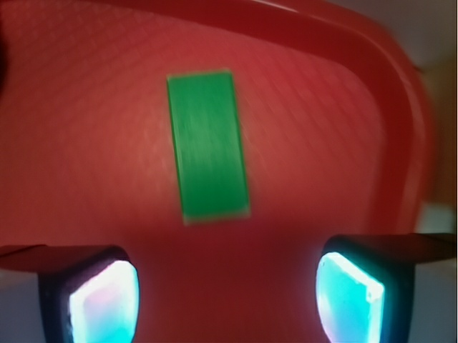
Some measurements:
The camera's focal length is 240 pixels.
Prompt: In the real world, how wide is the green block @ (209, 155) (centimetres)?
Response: 3.2 centimetres

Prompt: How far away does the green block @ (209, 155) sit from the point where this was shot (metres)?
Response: 0.113 metres

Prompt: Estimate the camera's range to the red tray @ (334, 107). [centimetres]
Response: 12.7 centimetres

